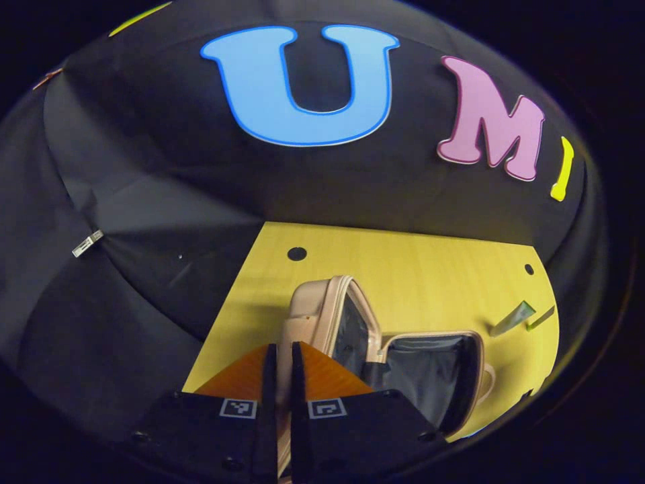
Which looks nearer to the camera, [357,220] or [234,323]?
[234,323]

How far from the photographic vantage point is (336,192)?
503mm

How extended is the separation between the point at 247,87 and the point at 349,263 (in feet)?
1.656

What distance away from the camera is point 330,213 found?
1.910ft

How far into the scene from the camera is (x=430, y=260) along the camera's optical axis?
556mm

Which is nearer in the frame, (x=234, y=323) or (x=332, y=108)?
(x=332, y=108)

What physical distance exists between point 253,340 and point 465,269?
0.592m

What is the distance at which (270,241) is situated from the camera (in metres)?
0.630

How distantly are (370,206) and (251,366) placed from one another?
1.613 ft

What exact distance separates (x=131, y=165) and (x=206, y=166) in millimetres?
232

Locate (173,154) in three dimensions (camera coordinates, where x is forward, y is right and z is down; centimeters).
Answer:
(41.0, -36.0, -25.5)

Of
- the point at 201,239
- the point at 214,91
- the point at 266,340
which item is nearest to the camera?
the point at 214,91

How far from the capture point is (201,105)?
0.949ft

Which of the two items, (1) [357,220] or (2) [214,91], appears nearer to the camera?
(2) [214,91]

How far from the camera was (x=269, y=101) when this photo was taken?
294 mm

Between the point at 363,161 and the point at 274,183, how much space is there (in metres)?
0.220

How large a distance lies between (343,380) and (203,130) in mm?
504

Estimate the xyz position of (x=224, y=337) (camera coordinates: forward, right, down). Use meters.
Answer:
(0.400, -0.208, 0.239)

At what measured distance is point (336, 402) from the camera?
2.62 inches

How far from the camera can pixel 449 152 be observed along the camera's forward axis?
1.130 feet

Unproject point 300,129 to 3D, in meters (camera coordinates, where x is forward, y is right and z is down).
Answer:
(0.349, -0.031, -0.234)

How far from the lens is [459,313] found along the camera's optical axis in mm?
427

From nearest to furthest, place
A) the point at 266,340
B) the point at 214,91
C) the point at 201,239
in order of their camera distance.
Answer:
1. the point at 214,91
2. the point at 266,340
3. the point at 201,239
